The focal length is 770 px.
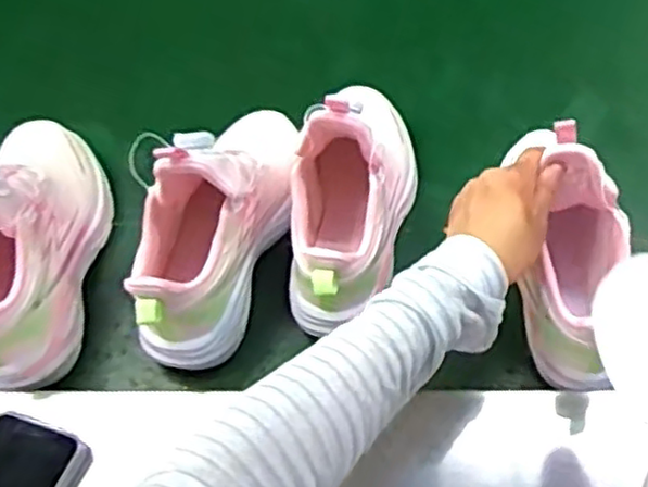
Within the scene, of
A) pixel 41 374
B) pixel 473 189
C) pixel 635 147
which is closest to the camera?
pixel 473 189

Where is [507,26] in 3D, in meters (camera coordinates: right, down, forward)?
(0.201, -0.234, 0.826)

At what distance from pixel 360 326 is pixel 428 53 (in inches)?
16.84

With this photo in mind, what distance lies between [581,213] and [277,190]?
26.0cm

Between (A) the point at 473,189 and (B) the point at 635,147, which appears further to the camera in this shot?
(B) the point at 635,147

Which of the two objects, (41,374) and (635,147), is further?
(635,147)

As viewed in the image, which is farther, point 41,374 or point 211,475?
point 41,374

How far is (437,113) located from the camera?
783 millimetres

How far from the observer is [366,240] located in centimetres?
61.0

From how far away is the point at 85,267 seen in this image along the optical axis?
69.5 cm

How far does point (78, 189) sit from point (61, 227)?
2.00 inches

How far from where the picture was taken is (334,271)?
57.7 centimetres

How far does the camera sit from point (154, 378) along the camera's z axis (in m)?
0.65

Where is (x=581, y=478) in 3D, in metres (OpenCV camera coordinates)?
(0.229, 0.210, 0.643)

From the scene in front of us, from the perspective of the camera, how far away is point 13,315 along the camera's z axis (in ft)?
2.01

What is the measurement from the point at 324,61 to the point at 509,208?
34.1cm

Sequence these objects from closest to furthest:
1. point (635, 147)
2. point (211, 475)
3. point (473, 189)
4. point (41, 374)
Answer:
point (211, 475), point (473, 189), point (41, 374), point (635, 147)

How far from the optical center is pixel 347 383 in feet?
1.51

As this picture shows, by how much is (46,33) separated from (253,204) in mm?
373

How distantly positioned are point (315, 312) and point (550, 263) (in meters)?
0.20

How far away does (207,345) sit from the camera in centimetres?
62.9

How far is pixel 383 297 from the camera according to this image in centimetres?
51.5

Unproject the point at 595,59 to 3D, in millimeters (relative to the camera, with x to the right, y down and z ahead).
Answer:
(291, -198, 798)
